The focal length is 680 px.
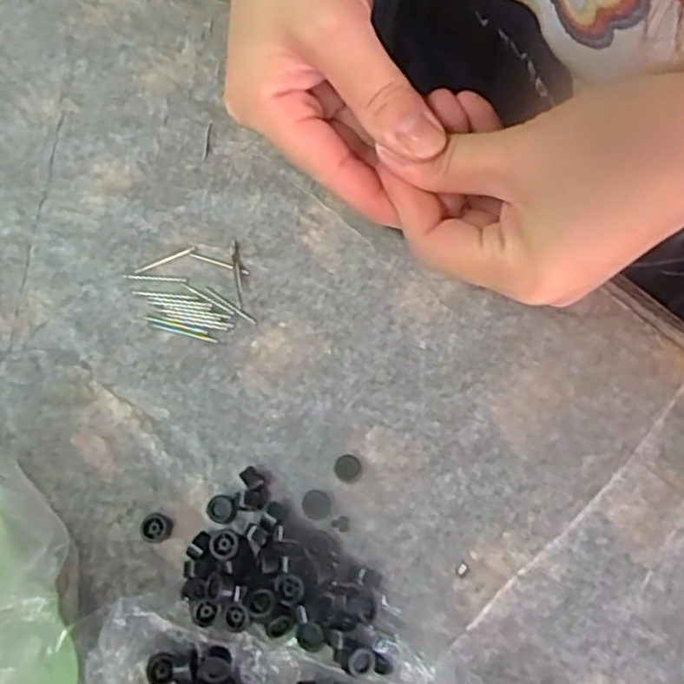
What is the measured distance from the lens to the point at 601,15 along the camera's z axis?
192mm

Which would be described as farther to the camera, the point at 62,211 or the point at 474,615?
the point at 62,211

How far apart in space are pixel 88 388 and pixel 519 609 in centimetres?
16.3

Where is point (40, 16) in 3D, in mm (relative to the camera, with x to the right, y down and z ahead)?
(-136, -147, 307)

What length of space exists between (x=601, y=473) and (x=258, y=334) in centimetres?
12.7

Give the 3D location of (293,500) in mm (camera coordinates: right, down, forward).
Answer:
(-16, 53, 226)

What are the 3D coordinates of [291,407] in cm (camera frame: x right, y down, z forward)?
(-1.8, 2.3, 23.8)

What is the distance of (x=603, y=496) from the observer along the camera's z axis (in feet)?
0.724

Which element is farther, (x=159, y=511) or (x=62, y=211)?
(x=62, y=211)

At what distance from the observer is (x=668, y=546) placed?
0.213 meters

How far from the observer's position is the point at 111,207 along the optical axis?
0.887 feet

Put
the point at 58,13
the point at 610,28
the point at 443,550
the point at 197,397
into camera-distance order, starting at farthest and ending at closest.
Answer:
1. the point at 58,13
2. the point at 197,397
3. the point at 443,550
4. the point at 610,28

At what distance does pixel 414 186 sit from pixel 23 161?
163mm

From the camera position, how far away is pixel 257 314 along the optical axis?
25.1 centimetres

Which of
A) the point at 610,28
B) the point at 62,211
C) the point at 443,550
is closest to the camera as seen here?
the point at 610,28

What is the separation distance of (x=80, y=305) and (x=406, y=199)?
127 mm

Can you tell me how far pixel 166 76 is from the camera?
0.292 meters

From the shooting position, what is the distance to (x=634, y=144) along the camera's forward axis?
0.192 meters

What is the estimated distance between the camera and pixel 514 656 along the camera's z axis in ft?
0.672

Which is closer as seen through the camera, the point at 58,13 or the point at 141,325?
the point at 141,325

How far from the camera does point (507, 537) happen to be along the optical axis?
21.7 cm

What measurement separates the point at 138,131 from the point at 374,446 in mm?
163

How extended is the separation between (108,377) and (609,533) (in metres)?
0.178
